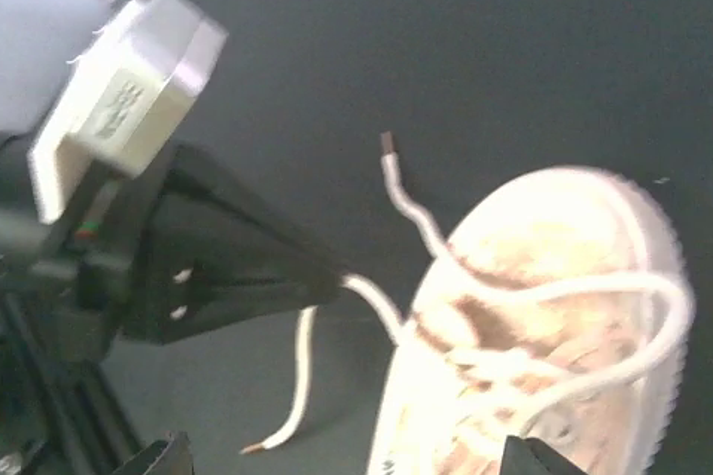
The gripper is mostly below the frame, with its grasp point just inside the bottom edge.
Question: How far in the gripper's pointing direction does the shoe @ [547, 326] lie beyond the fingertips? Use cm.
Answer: 10 centimeters

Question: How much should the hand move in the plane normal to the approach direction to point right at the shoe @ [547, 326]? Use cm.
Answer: Right 7 centimeters, then down 4 centimeters

